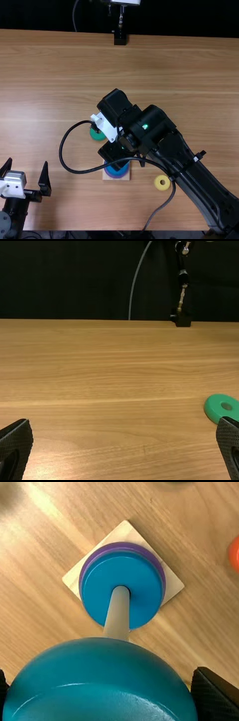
The camera's distance to the peg located at (118,614) is greater than its distance to the surface at (136,706) by 95 millimeters.
In the comparison between the surface at (180,611) and the surface at (147,547), the closer to the camera is the surface at (147,547).
The segment joining the peg located at (118,614) and the surface at (147,547) has a length of 99 millimeters.
Between the surface at (111,535) and the surface at (43,627), the one more in the foreground is the surface at (111,535).
